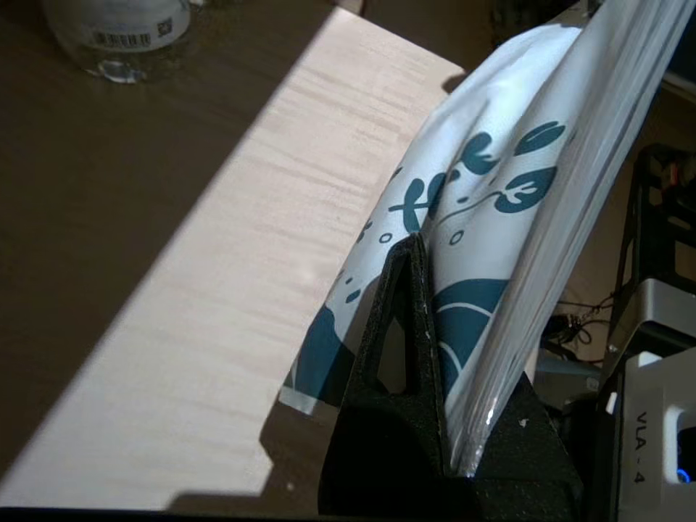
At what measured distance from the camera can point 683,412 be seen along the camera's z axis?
0.365 metres

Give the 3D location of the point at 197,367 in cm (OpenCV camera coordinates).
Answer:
(-6.5, 4.7, 21.2)

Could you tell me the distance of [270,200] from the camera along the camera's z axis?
259 millimetres

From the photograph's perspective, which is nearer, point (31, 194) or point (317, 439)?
point (317, 439)

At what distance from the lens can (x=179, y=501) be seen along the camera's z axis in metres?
0.187

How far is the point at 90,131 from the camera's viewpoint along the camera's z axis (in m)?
0.255

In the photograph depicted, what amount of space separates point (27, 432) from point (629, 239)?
56.8 centimetres

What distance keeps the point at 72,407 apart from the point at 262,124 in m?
0.174

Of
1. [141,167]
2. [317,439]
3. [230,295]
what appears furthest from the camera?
[141,167]

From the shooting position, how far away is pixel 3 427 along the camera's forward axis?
0.616 feet

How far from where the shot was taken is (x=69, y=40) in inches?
9.79

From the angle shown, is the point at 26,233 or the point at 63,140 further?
the point at 63,140

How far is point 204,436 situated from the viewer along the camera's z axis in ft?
0.657

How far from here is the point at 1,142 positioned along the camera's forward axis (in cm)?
24.1

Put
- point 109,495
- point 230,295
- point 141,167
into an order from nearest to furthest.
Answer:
1. point 109,495
2. point 230,295
3. point 141,167

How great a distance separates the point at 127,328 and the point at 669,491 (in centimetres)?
39.2

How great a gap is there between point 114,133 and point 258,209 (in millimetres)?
85

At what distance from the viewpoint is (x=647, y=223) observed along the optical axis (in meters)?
0.517

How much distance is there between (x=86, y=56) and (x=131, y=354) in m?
0.158

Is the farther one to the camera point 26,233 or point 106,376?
point 26,233

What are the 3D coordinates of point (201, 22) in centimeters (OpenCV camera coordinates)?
(-9.2, -15.2, 30.8)

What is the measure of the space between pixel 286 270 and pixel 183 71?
140 millimetres

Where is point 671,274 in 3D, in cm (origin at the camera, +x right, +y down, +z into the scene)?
(35.4, 1.5, 48.6)
